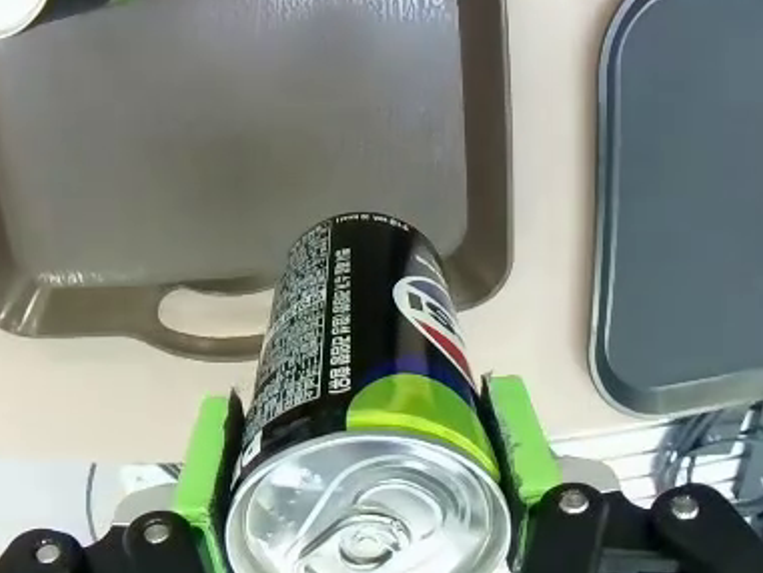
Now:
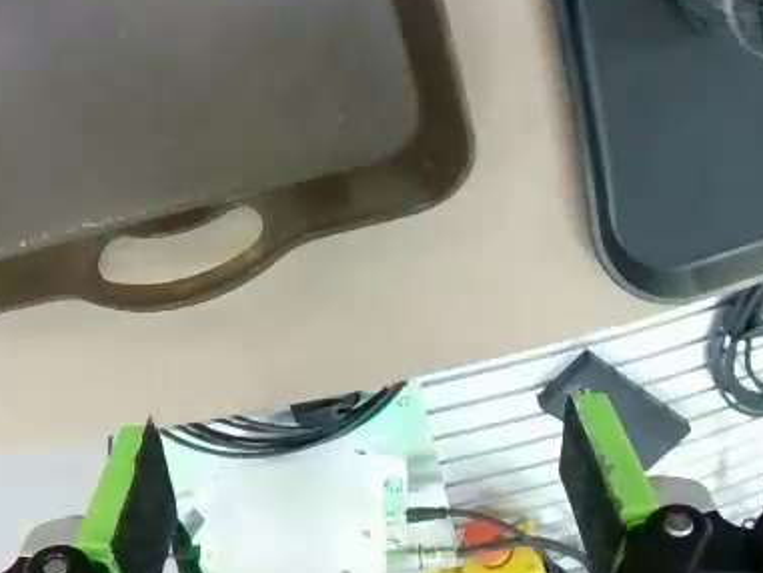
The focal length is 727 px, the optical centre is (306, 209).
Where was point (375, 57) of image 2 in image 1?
[441, 176]
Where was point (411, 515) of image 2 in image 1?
out of view
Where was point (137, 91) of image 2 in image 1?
[229, 166]
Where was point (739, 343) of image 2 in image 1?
[684, 459]
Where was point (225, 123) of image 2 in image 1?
[301, 209]
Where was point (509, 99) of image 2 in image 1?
[543, 229]
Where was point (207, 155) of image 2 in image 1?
[278, 233]
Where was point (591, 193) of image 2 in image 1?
[595, 317]
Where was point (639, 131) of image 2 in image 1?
[643, 271]
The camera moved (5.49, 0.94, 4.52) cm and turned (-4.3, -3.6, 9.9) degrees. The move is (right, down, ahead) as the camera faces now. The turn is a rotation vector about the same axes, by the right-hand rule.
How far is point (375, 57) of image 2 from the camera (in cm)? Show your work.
In image 1: (441, 176)
Lens distortion: small
Without the rotation = (441, 176) rotated by (4.3, 3.6, -9.9) degrees = (477, 93)
Parallax in x = 477 - 375 = 102 px
Pixels from centre = 477 - 306 = 171 px
Depth = (focal length * move right - pixels from centre * move ahead) / parallax = (727 * 5.49 - 171 * 4.52) / 102 = (3991.23 - 772.92) / 102 = 3218.31 / 102 = 31.6 cm
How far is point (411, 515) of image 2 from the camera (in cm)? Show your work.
In image 1: out of view, so can't triangulate
Depth ≈ 58.5 cm
